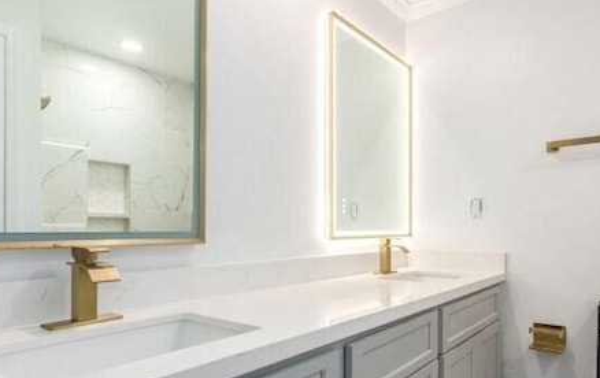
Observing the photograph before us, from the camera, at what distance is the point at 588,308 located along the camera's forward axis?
1.85 m

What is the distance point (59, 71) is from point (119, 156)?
0.79ft

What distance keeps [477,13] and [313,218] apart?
1447 mm

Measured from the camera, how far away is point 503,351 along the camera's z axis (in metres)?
2.06

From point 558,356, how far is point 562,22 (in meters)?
1.55

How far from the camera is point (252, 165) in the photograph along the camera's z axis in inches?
60.9

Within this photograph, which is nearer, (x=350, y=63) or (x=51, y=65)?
(x=51, y=65)

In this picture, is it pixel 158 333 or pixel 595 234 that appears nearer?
pixel 158 333

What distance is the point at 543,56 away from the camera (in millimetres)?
2058

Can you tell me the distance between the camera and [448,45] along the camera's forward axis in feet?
7.75

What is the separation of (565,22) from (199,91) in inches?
68.7

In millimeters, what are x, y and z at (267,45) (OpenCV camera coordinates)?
(-118, -533, 1638)

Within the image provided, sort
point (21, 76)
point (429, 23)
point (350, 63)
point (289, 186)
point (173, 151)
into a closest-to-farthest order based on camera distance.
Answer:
point (21, 76) → point (173, 151) → point (289, 186) → point (350, 63) → point (429, 23)

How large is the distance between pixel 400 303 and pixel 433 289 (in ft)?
1.12

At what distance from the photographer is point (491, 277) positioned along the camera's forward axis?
6.28 feet

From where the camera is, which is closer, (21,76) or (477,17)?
(21,76)

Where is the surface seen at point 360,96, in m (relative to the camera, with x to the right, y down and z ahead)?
(0.30, -0.45, 2.11)

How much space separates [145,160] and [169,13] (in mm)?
456

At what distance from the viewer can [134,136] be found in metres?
1.19

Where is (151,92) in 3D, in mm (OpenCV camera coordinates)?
(-420, -272, 1245)

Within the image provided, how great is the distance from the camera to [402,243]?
7.80 ft

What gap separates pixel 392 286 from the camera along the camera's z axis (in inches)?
64.8

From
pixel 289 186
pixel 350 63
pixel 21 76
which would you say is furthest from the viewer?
pixel 350 63
